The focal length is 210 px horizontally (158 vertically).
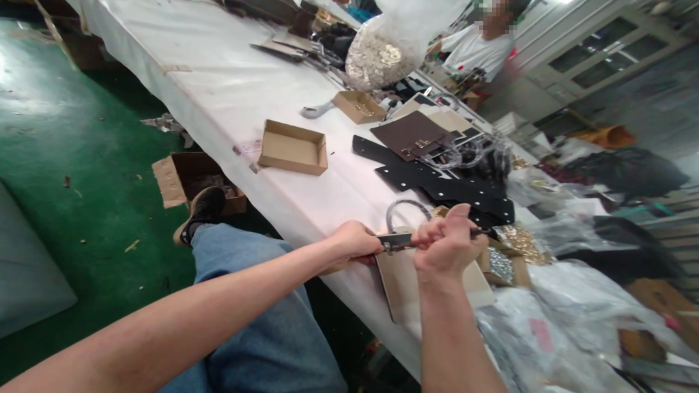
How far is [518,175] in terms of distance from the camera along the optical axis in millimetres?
980

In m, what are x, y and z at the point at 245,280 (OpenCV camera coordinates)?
(-0.107, 0.116, 0.197)

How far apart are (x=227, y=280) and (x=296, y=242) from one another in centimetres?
28.7

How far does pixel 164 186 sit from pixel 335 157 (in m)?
0.74

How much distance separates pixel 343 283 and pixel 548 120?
444.4 centimetres

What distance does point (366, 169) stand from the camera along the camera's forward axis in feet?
1.99

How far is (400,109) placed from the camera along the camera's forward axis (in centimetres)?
83.5

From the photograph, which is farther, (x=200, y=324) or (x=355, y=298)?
(x=355, y=298)

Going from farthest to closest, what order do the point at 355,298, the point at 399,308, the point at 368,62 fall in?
the point at 368,62 > the point at 355,298 > the point at 399,308

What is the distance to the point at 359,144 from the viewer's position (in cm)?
66.9

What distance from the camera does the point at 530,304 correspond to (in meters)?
0.54

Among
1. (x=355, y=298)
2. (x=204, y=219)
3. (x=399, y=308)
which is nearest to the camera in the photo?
(x=399, y=308)

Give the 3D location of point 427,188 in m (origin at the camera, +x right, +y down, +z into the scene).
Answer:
(0.208, -0.028, 0.647)

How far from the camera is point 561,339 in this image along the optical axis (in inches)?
20.81

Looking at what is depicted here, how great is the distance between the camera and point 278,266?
23.3cm

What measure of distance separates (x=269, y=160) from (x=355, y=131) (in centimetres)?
37.2

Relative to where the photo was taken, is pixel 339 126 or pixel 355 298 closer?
pixel 355 298

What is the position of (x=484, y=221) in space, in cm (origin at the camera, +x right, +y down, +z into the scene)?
(36.8, 9.6, 67.5)

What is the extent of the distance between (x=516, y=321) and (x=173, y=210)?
1.26 meters

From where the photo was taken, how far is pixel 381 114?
83.6cm

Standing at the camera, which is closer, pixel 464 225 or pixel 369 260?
pixel 464 225

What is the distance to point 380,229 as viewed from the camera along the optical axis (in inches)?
19.19

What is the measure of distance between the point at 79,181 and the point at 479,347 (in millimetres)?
1503
